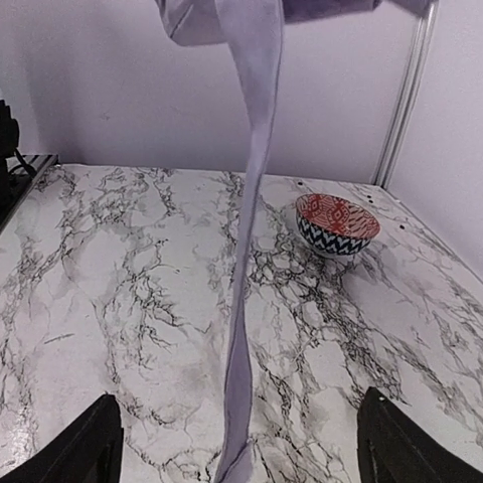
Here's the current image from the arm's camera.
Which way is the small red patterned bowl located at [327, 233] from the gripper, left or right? Right, no doubt.
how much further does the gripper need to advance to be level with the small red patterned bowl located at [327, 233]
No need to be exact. About 30 centimetres along the axis.
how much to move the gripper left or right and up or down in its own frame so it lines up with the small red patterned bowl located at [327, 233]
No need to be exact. The gripper should go 11 centimetres right and 8 centimetres down.
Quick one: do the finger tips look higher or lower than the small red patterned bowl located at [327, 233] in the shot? In the shot, the finger tips appear lower than the small red patterned bowl located at [327, 233].
